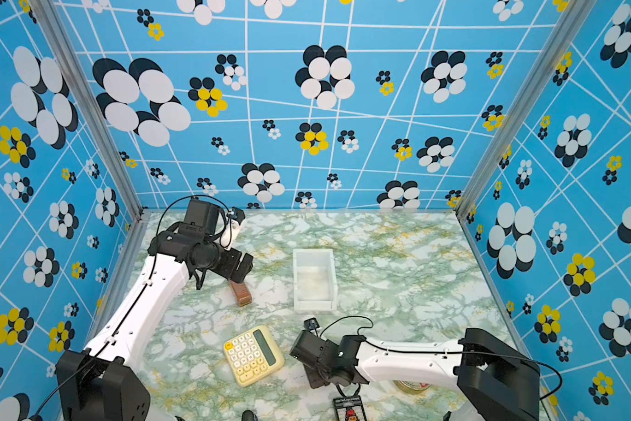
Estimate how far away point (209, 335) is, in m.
0.94
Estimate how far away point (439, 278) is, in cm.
104.1
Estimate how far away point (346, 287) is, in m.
1.03
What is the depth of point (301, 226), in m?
1.19
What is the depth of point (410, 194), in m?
1.21
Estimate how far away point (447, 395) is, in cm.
82.8
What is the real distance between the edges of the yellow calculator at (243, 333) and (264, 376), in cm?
12.2
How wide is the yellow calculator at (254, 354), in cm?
12.9
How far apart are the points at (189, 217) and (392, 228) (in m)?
0.79
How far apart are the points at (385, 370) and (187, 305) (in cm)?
61.8
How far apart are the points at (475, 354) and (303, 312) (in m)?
0.52
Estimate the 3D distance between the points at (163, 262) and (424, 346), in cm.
42.8
